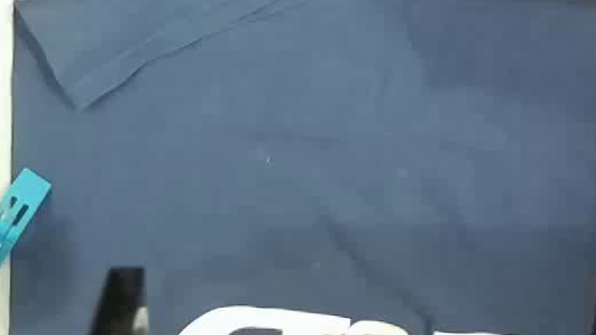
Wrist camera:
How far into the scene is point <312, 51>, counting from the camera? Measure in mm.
About 532 millimeters from the camera.
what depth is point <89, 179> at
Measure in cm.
54.7 centimeters or so.
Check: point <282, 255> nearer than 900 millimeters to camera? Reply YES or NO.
YES
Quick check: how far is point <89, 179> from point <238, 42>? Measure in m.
Approximately 0.135 meters.
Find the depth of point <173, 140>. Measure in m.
The camera is 0.543 meters from point <173, 140>.
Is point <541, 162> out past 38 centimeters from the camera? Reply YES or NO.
YES
